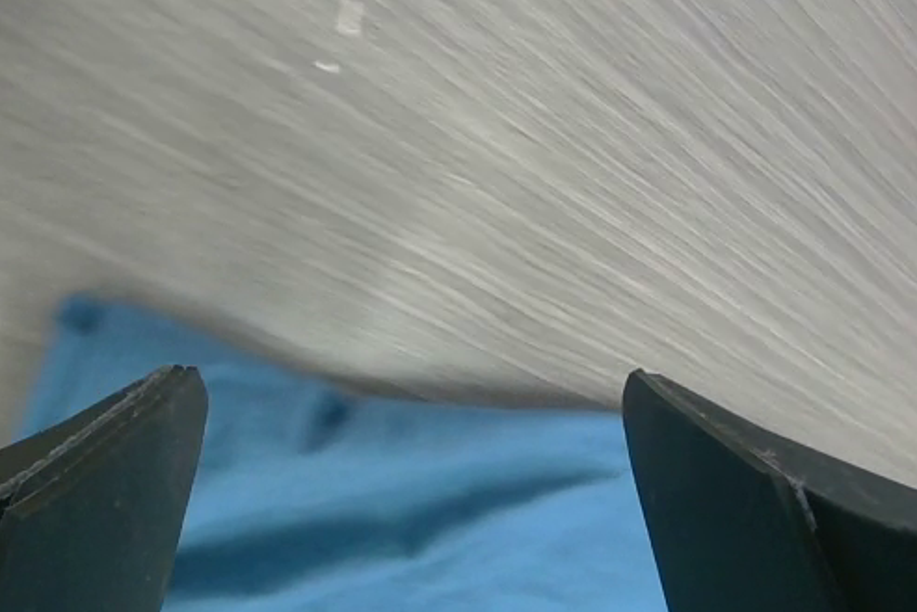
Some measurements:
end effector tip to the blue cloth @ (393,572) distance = 14.0 centimeters
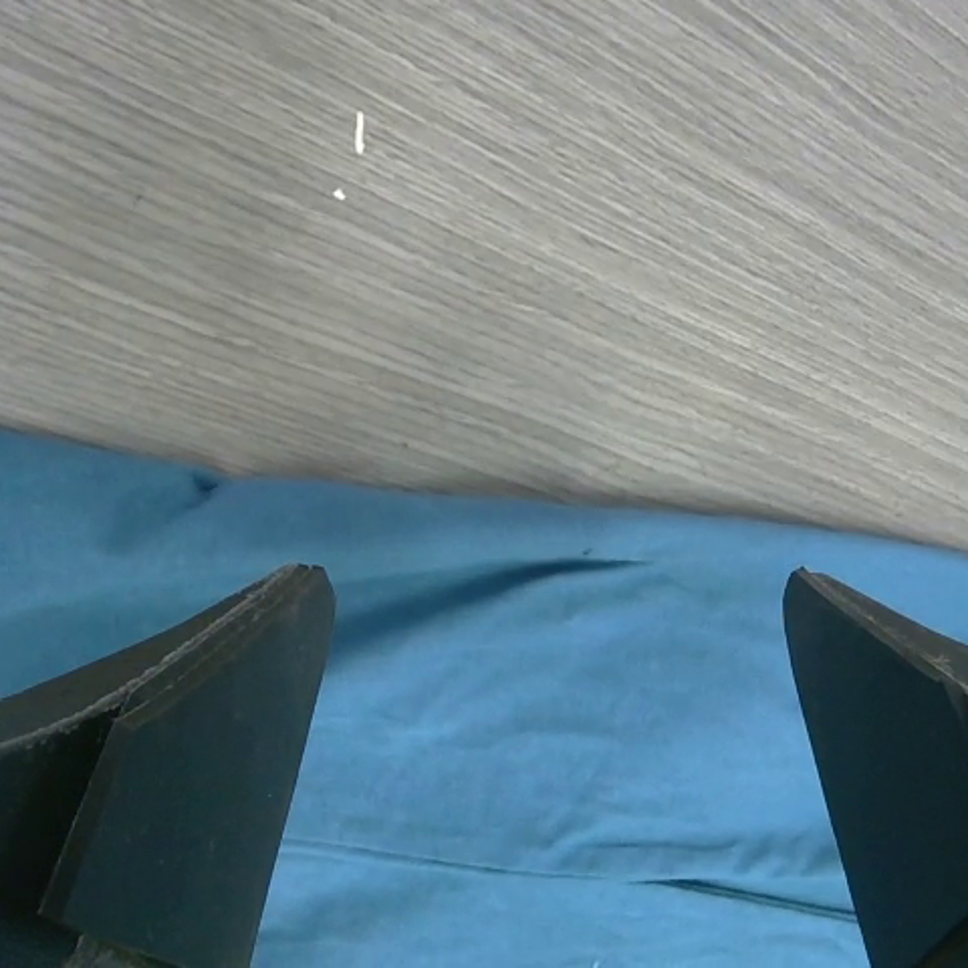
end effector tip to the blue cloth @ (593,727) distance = 11.7 centimeters
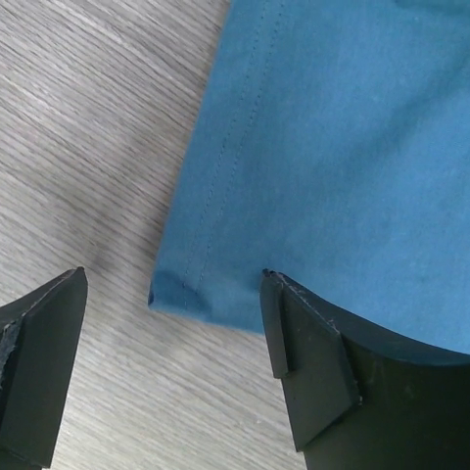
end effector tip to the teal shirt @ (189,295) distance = 1.1 centimeters
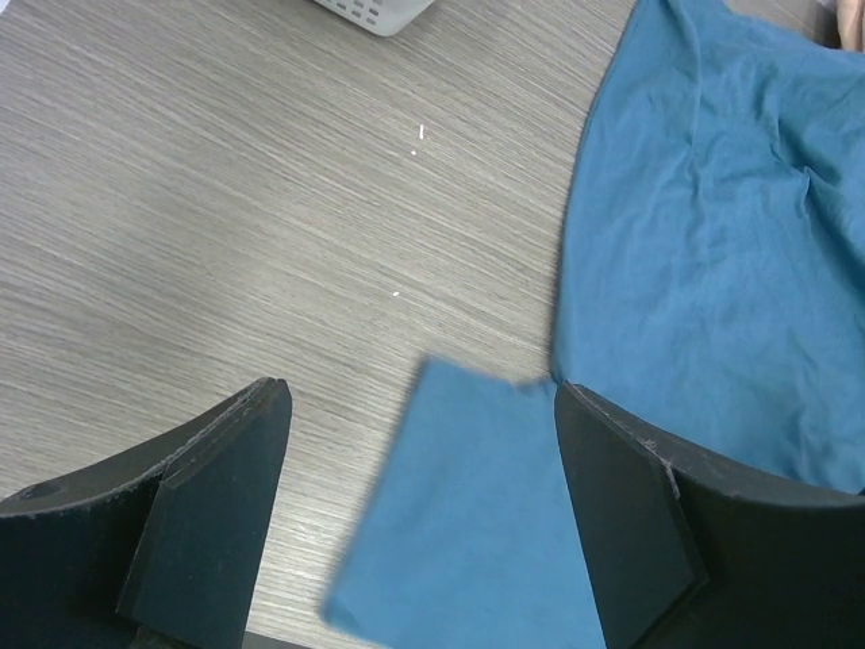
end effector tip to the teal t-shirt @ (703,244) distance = 38.4 centimeters
